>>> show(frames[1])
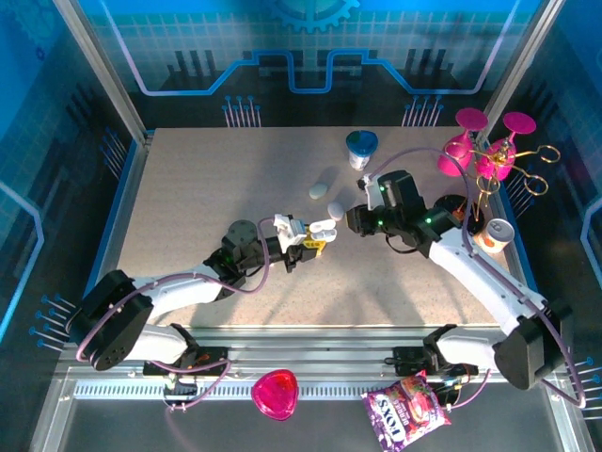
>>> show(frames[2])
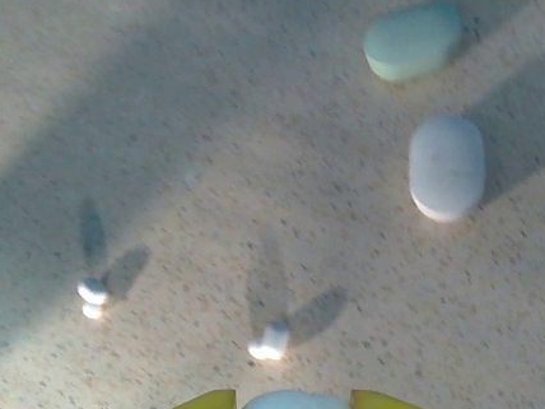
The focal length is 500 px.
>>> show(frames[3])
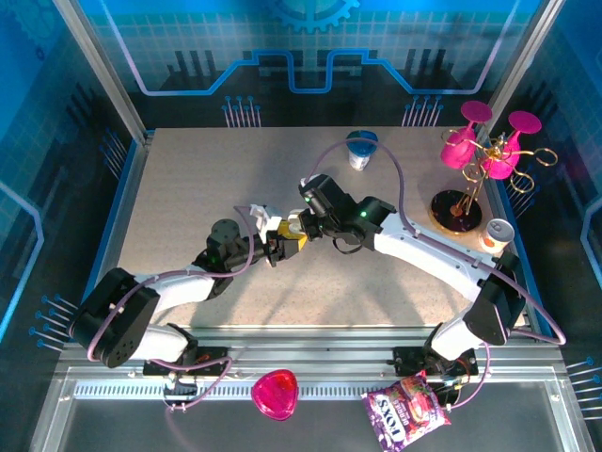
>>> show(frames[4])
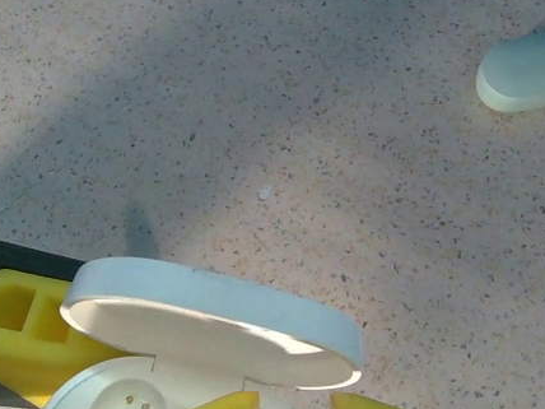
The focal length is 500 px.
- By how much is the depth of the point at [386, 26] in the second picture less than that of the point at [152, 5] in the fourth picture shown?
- 0.056 metres
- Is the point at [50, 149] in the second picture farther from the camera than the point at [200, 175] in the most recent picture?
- yes
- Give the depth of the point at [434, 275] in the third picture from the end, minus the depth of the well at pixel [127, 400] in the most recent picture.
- 0.175 metres
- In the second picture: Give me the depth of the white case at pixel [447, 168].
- 0.270 metres
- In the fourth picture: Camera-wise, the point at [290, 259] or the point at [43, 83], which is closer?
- the point at [290, 259]
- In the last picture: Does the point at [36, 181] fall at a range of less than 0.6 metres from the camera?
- yes
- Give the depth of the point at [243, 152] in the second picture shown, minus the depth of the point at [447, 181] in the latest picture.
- 0.050 metres
